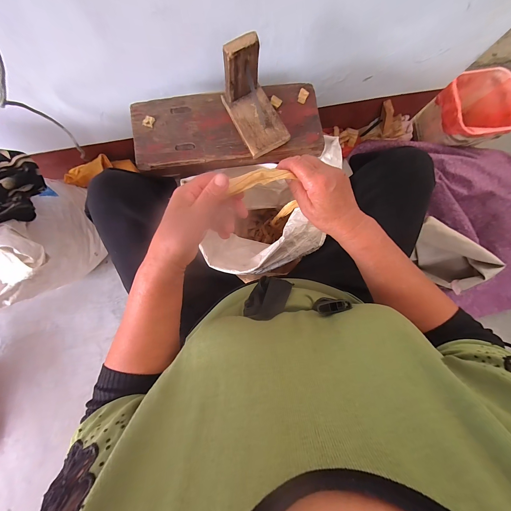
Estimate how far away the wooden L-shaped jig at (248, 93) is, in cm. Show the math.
Opposite edges: (231, 41), (268, 153)
Real span ≈ 19.4 cm
Span in pixels = √((268 − 231)² + (153 − 41)²) = 118 px
Focal length ≈ 230 px
Distance from the camera = focal length × real span ÷ span in pixels = 230 × 19.4 ÷ 118 = 37.8 cm
